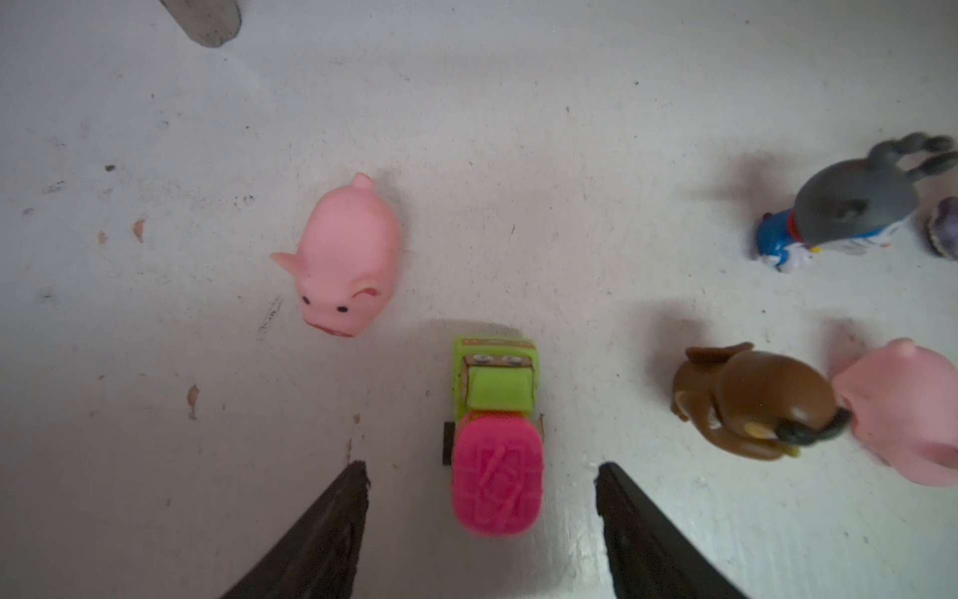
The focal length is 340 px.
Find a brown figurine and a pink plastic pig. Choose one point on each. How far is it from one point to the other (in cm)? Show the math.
Brown figurine: pixel (756, 400), depth: about 9.3 cm
Pink plastic pig: pixel (341, 265), depth: about 10.3 cm
Offset in the image plane: about 12.5 cm
Depth offset = 10.3 - 9.3 = 1.0 cm
Distance = sqrt(offset in the image plane^2 + depth offset^2) = sqrt(12.5^2 + 1.0^2) = 12.5 cm
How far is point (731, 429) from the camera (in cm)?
10.1
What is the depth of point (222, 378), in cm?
11.7
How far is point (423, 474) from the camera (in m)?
0.117
